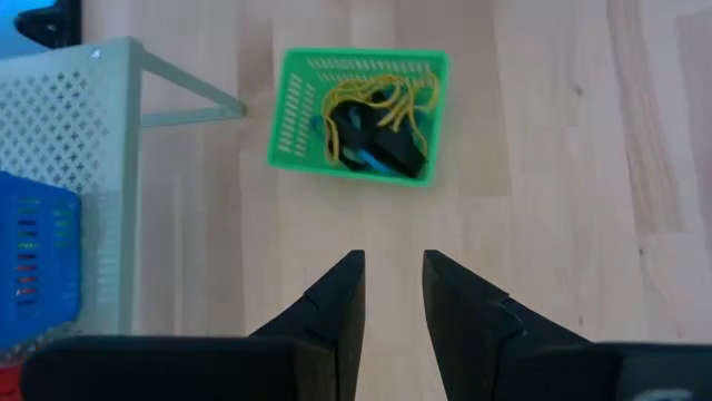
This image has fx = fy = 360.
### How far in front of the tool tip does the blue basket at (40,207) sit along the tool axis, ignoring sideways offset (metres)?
0.120 metres

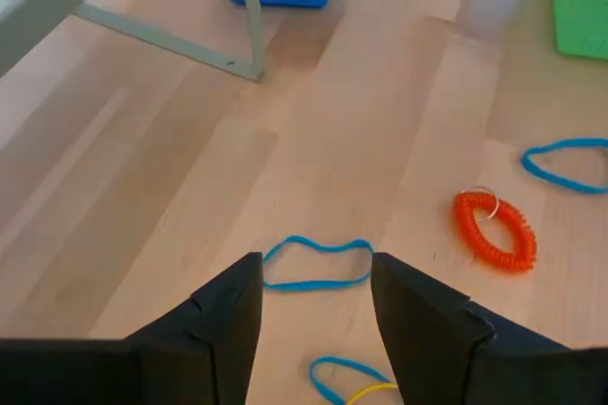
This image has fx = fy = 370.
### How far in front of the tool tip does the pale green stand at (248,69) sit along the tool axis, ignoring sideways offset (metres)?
0.227 metres

